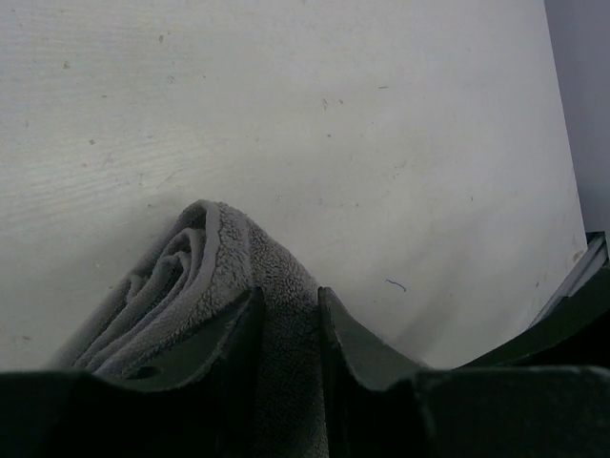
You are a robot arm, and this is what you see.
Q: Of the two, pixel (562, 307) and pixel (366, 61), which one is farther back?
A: pixel (366, 61)
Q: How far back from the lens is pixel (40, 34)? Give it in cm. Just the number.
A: 14
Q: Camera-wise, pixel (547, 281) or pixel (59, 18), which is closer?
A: pixel (59, 18)
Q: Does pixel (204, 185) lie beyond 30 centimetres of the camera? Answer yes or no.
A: no
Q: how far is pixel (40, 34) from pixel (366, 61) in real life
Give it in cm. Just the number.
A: 19
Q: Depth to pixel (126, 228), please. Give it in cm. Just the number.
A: 16
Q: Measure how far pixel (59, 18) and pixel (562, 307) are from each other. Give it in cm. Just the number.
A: 25
